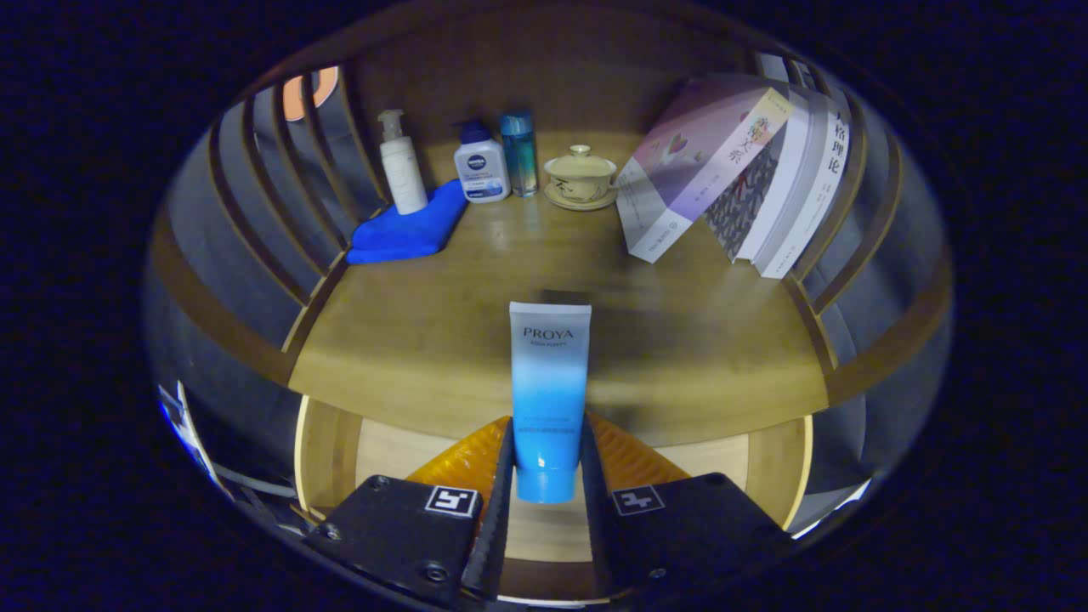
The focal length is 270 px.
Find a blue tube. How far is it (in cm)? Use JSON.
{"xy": [549, 391], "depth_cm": 12.3}
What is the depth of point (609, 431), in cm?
11.9
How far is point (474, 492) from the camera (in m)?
0.06
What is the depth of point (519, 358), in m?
0.13
